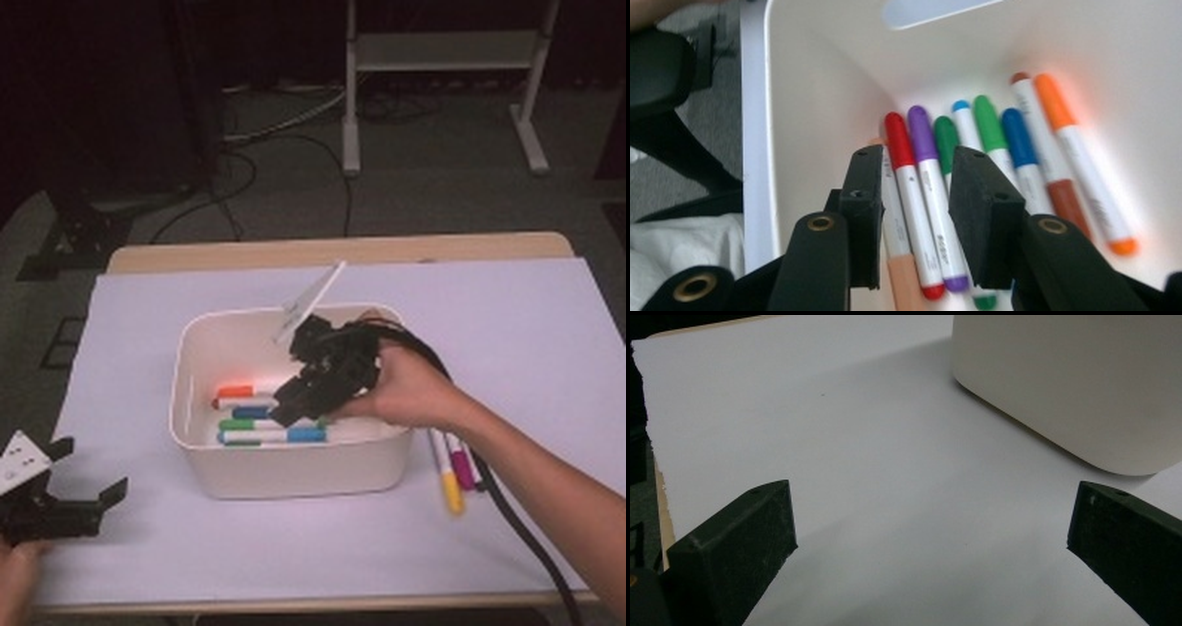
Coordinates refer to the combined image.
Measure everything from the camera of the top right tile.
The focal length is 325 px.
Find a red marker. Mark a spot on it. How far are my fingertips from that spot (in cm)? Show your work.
Where the fingertips would meet: pixel (911, 166), depth: about 11.2 cm
Red marker: pixel (911, 192), depth: about 22.2 cm
Ahead = object depth - fingertip depth = 22.2 - 11.2 = 11.0 cm
Right of the fingertips: about 0.9 cm
Down from the fingertips: about 2.4 cm
Distance = sqrt(ahead^2 + right^2 + down^2) = sqrt(11.0^2 + 0.9^2 + 2.4^2) = 11.3 cm
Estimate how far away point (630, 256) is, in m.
0.313
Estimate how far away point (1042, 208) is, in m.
0.206
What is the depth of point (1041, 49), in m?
0.227
